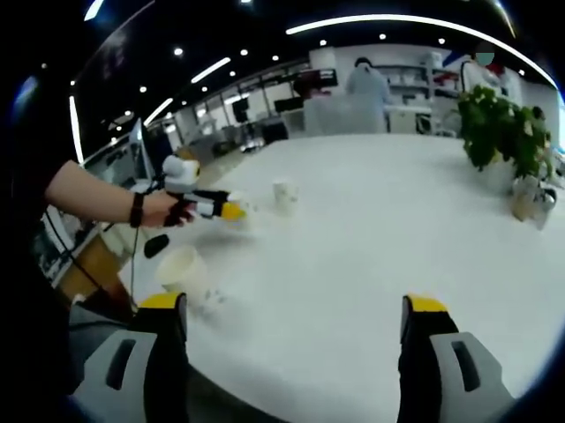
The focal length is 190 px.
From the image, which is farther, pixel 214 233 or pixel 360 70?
pixel 360 70

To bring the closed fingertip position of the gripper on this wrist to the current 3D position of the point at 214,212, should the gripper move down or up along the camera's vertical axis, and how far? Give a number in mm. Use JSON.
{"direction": "up", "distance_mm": 59}

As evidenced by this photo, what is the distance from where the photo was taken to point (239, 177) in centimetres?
76.6

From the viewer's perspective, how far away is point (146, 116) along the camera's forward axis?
3854 mm

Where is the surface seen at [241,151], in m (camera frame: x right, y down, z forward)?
(-1.469, -1.859, 5.138)

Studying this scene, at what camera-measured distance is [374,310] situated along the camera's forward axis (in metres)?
0.205

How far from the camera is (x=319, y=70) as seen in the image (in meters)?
2.268

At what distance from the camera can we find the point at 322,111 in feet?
3.454

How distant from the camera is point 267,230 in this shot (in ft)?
1.335

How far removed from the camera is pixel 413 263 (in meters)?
0.245

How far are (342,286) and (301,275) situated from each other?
0.068 metres

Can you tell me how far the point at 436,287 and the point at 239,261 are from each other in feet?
1.127

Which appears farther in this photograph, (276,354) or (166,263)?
(166,263)

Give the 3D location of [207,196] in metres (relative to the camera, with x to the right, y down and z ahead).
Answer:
(-0.185, -0.039, 0.385)

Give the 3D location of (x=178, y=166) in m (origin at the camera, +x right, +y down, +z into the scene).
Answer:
(-0.213, -0.090, 0.299)

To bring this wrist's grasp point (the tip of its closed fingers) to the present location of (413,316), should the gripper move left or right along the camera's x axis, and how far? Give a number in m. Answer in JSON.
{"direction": "right", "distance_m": 0.048}

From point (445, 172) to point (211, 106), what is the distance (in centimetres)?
596.6

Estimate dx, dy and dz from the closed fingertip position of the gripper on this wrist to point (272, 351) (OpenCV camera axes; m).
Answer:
(-0.036, 0.118, 0.063)

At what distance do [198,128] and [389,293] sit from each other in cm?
607.6

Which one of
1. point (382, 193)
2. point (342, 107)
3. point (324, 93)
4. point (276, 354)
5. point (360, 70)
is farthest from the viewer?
point (324, 93)

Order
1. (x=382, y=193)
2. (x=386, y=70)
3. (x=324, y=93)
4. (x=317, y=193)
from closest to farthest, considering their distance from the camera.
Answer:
(x=382, y=193) → (x=317, y=193) → (x=324, y=93) → (x=386, y=70)

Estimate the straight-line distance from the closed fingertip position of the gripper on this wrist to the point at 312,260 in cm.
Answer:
18.4

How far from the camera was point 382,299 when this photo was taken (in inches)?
8.50

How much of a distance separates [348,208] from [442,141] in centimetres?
81.6

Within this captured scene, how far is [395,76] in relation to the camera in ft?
9.984

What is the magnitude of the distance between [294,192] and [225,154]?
17.556ft

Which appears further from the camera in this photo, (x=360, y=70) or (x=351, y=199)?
(x=360, y=70)
